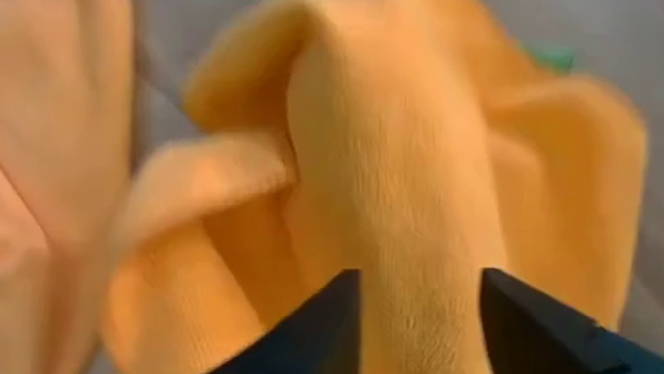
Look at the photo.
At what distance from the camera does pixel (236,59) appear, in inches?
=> roughly 7.2 inches
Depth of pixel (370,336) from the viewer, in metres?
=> roughly 0.153 metres
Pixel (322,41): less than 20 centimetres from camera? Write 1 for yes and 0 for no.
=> 1
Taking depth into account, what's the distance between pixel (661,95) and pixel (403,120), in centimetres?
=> roughly 16.1 centimetres
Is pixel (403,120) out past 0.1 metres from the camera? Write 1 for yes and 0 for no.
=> 1
